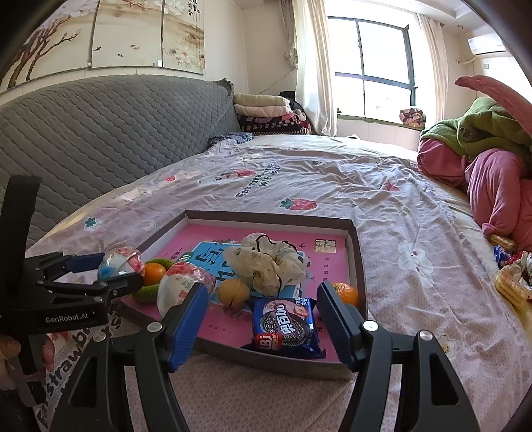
The yellow fruit at pixel [232, 293], as compared with the mandarin at pixel [347, 292], is found further to the left in the image.
The displacement taking the blue cookie packet at pixel [283, 326] to the yellow fruit at pixel [232, 293], expressed in the camera's left/right, up/down and forward/back, is 0.046 metres left, 0.015 metres up and 0.042 metres forward.
